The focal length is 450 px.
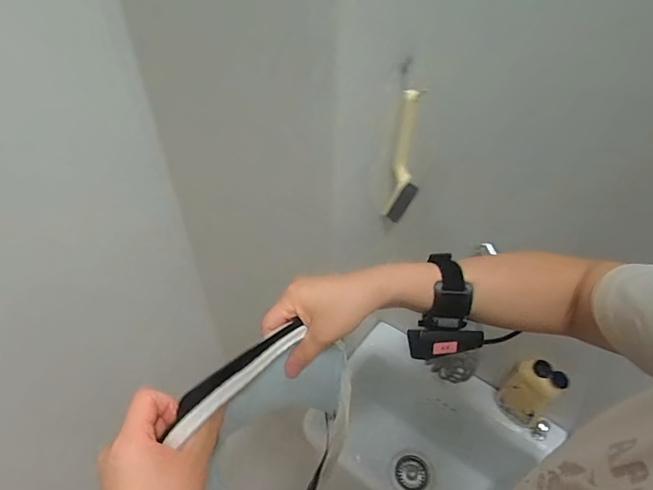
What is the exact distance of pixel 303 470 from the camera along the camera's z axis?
3.849ft

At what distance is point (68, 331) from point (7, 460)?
365mm

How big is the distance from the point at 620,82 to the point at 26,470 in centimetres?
148.1

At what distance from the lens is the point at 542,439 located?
86.3cm

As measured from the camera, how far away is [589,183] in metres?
0.700

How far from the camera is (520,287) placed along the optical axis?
412 millimetres

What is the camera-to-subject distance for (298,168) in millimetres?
859

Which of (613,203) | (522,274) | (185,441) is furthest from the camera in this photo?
(613,203)

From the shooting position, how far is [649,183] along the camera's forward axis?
0.669 m

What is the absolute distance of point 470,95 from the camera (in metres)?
0.606

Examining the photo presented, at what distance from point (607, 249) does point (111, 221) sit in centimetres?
98.1

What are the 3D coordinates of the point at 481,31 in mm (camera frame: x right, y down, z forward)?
(167, -230, 481)

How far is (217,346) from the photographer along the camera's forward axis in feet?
3.816

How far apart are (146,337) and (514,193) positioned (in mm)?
905

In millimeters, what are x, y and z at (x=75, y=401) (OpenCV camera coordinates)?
(-636, 397, 1134)

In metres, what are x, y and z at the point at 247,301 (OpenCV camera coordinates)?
(-0.201, 0.145, 1.141)

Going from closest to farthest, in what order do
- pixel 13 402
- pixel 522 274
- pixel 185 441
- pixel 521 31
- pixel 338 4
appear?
pixel 185 441, pixel 522 274, pixel 521 31, pixel 338 4, pixel 13 402

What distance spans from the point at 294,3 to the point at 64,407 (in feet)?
3.589

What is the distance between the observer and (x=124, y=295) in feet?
3.488

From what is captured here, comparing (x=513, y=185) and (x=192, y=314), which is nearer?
(x=513, y=185)

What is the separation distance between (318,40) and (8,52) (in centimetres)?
50.7

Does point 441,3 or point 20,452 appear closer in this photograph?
point 441,3
